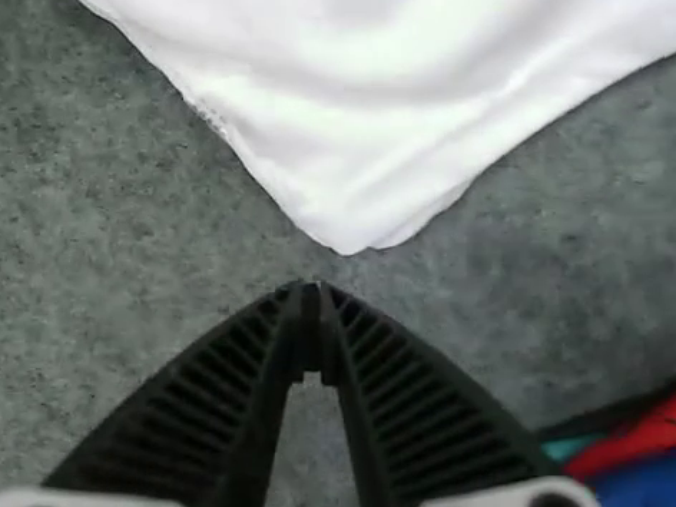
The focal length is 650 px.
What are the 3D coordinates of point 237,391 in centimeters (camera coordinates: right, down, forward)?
(-1.6, 2.2, 10.5)

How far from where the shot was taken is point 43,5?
0.587ft

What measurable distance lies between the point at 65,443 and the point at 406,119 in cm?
17.7

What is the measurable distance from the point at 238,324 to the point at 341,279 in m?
0.100

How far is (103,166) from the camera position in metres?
0.201

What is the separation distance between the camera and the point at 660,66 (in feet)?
0.601

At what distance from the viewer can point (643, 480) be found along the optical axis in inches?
7.73

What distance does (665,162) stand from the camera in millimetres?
197

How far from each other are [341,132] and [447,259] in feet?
0.183

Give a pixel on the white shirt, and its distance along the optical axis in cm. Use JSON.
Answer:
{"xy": [381, 68], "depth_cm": 18.4}

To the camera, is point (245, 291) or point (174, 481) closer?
point (174, 481)

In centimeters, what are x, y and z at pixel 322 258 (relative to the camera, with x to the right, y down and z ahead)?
(-0.5, 0.2, 21.4)

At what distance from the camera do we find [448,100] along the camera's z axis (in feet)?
0.619

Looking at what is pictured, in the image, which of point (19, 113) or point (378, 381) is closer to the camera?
point (378, 381)

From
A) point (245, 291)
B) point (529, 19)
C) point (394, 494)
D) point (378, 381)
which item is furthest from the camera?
point (245, 291)

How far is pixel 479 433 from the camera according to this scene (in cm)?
9.6

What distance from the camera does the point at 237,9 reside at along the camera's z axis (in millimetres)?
178

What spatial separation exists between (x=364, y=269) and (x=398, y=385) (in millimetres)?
112
